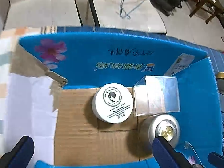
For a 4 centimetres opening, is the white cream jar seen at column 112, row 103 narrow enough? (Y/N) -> N
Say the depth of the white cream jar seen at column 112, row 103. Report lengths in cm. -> 24.7 centimetres
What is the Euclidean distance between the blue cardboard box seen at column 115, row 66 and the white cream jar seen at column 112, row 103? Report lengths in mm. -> 67 millimetres
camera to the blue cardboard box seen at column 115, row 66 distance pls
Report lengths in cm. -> 25.8 centimetres
